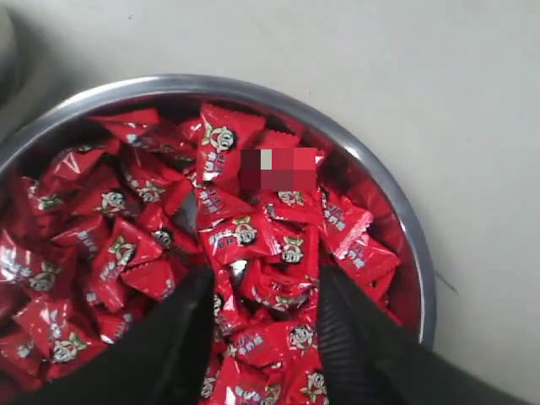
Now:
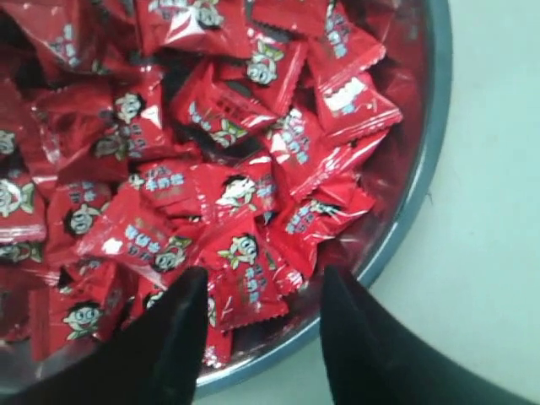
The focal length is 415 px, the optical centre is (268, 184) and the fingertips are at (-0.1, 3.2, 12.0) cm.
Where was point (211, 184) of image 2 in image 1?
[281, 337]
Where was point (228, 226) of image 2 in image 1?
[302, 366]
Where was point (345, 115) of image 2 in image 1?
[359, 267]
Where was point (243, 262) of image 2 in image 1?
[319, 394]
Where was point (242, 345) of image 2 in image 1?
out of view
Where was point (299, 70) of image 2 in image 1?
[317, 246]
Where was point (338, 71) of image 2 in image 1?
[343, 239]
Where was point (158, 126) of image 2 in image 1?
[234, 311]
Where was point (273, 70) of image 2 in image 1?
[299, 251]
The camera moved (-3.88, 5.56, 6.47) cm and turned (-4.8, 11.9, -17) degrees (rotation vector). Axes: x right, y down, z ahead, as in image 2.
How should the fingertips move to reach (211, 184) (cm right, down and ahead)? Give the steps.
Same point in image 1: (281, 337)
Lens distortion: small
Corrected for the turn = (281, 337) rotated by (4.8, -11.9, 17) degrees = (155, 287)
Parallax in y = 287 - 184 = 103 px
Pixels from centre = 287 - 184 = 103 px
Depth = (focal length * move down - pixels from centre * move ahead) / parallax = (415 * 5.56 - 103 * 6.47) / 103 = (2307.4 - 666.41) / 103 = 1640.99 / 103 = 15.9 cm
Right of the camera = (x - centre x) * depth / focal length = (211 - 268) * 15.9 / 415 = -2.2 cm
Down from the camera = (y - centre y) * depth / focal length = (184 - 184) * 15.9 / 415 = 0.0 cm
Offset = (right, down, depth) - fingertips = (-2.2, 0.0, 15.9) - (-0.1, 3.2, 12.0) = (-2.1, -3.2, 3.9) cm
If I closed now, would that point be between the fingertips? no
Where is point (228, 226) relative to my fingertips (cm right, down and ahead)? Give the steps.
Same point in image 1: (302, 366)
Lens distortion: small
Corrected for the turn = (302, 366) rotated by (4.8, -11.9, 17) degrees = (168, 318)
Parallax in y = 318 - 226 = 92 px
Pixels from centre = 318 - 184 = 134 px
Depth = (focal length * move down - pixels from centre * move ahead) / parallax = (415 * 5.56 - 134 * 6.47) / 92 = (2307.4 - 866.98) / 92 = 1440.42 / 92 = 15.7 cm
Right of the camera = (x - centre x) * depth / focal length = (228 - 268) * 15.7 / 415 = -1.5 cm
Down from the camera = (y - centre y) * depth / focal length = (226 - 184) * 15.7 / 415 = 1.6 cm
Offset = (right, down, depth) - fingertips = (-1.5, 1.6, 15.7) - (-0.1, 3.2, 12.0) = (-1.4, -1.6, 3.7) cm
If I closed now, would that point be between the fingertips? no
